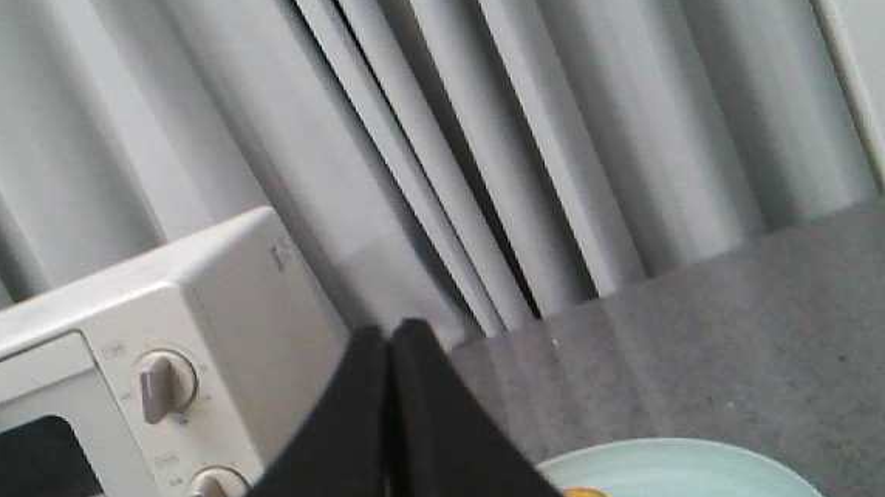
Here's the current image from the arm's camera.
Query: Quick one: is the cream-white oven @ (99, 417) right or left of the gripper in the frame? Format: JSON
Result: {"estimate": "left"}
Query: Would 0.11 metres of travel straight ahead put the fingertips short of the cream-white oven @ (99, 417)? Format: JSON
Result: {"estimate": true}
